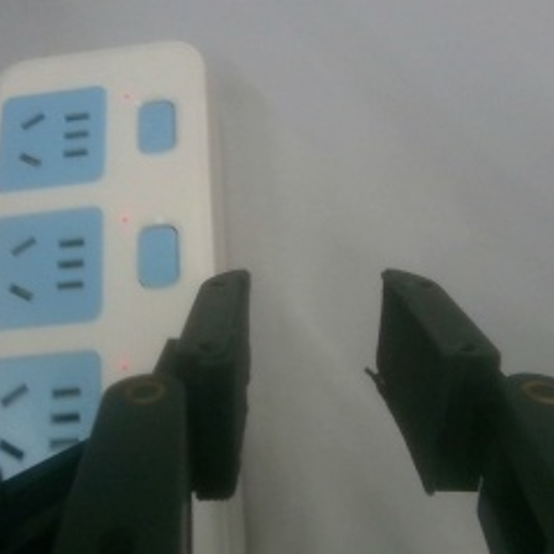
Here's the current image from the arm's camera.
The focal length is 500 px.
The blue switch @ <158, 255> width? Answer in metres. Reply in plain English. The width of the blue switch @ <158, 255> is 0.011 m.
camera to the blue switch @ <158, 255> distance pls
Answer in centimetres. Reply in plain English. From the lens, the blue switch @ <158, 255> is about 14.1 cm away.
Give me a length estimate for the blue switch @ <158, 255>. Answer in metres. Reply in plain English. Tip to tip, the blue switch @ <158, 255> measures about 0.017 m.
